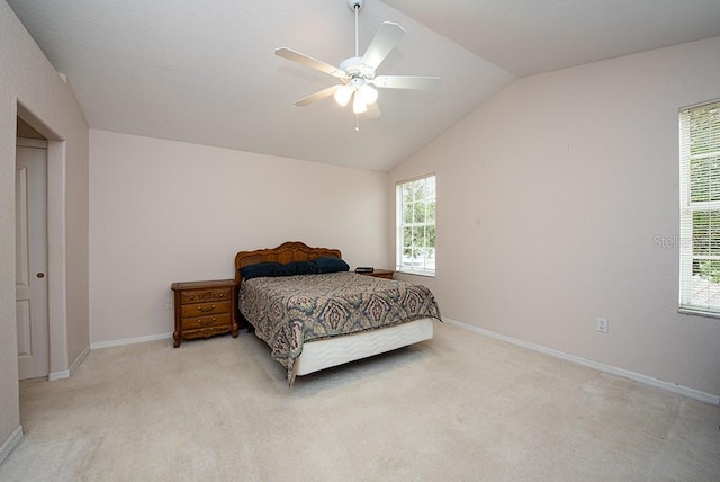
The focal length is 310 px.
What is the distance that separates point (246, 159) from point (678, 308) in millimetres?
4910

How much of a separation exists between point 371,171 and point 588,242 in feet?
11.4

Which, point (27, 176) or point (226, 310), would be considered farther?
point (226, 310)

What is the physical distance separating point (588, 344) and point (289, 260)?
3.76 meters

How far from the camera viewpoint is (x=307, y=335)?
2.57m

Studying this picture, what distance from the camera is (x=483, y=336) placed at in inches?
155

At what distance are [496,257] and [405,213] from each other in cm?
200

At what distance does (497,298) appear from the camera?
3.87m

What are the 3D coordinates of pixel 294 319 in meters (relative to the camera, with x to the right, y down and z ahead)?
(-0.55, 0.65, 2.56)

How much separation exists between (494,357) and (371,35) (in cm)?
336

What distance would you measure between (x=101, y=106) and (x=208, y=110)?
1003 millimetres

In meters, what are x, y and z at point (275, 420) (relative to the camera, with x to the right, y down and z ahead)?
(-0.59, 1.25, 2.15)

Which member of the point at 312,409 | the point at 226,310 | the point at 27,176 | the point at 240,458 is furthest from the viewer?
the point at 226,310

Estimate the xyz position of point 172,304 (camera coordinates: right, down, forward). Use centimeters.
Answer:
(-236, 80, 389)

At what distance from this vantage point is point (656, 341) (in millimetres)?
2639

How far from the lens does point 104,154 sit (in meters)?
3.55

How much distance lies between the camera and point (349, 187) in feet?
17.4

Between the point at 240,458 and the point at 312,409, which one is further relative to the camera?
the point at 312,409

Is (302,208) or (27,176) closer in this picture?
(27,176)

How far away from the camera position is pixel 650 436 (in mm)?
1976

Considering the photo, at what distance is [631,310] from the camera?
277cm

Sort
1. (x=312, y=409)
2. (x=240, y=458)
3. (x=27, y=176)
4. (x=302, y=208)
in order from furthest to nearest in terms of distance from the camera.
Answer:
(x=302, y=208) → (x=27, y=176) → (x=312, y=409) → (x=240, y=458)

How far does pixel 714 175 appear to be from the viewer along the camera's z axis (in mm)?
2389
